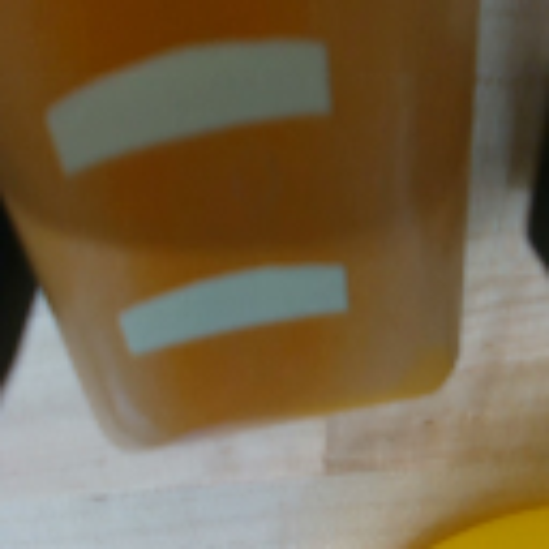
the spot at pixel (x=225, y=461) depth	3.8 in
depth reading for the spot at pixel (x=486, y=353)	3.3 in
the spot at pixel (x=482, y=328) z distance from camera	3.2 in
